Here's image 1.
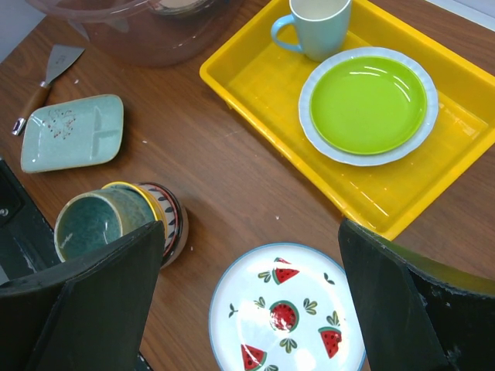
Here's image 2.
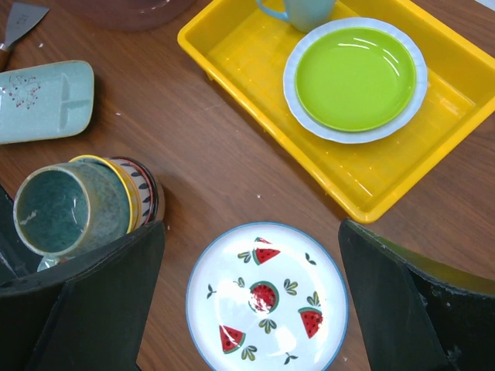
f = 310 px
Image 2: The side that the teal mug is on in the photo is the left.
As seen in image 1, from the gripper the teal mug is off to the left.
